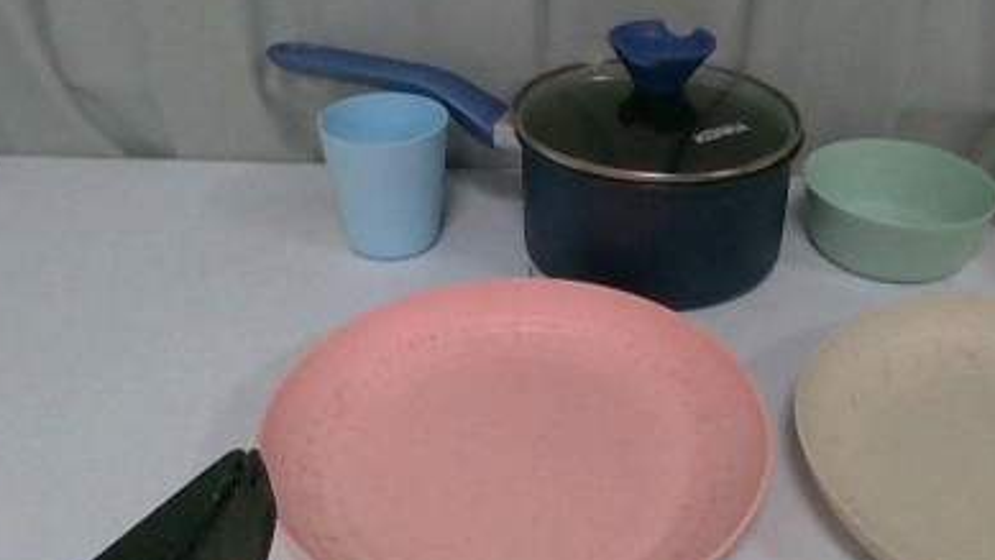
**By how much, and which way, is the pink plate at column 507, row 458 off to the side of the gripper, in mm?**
left 38 mm

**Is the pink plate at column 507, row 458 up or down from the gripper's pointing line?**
down

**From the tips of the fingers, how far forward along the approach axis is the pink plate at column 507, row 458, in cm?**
27.8 cm

